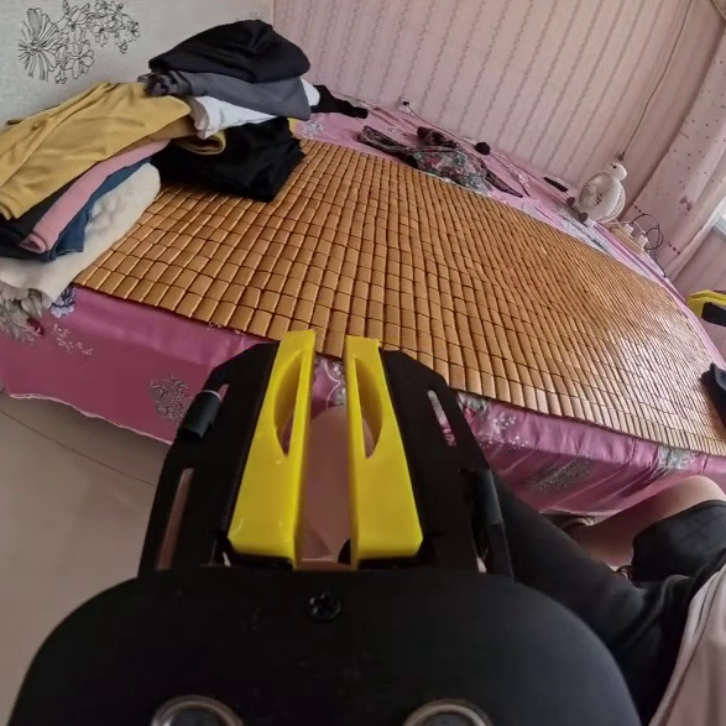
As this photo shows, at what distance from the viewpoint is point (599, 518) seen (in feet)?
2.334

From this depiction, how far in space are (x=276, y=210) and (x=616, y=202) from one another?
1.531 meters

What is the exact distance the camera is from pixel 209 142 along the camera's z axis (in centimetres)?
53.3

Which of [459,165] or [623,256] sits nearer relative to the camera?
[459,165]

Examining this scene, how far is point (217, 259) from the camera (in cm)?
50.4

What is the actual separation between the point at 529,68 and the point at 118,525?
9.545 ft

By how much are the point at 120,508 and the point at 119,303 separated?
1.828 ft

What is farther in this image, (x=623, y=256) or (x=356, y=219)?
(x=623, y=256)

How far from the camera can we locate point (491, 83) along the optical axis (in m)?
1.667

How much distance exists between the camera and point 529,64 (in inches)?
60.37

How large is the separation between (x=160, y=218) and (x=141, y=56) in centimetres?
72.4

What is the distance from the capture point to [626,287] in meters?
1.034

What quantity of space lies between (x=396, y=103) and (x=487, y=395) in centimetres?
214.1

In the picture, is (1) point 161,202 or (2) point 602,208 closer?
(1) point 161,202

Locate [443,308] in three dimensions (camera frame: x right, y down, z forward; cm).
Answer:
(14.0, -9.3, 59.1)

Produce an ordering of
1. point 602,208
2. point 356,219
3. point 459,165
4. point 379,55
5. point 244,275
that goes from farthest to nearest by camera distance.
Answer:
point 379,55 → point 602,208 → point 459,165 → point 356,219 → point 244,275

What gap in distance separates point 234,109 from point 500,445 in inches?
28.65

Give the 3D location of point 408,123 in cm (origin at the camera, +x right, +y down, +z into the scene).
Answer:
(27.0, -129.3, 160.5)

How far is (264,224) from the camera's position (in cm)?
59.9

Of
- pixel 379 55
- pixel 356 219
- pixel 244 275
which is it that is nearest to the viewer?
pixel 244 275

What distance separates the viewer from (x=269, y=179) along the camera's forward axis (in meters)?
0.626

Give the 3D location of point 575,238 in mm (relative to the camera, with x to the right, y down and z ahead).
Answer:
(848, -470, 1173)

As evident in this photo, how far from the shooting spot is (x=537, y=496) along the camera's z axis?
23.82 inches
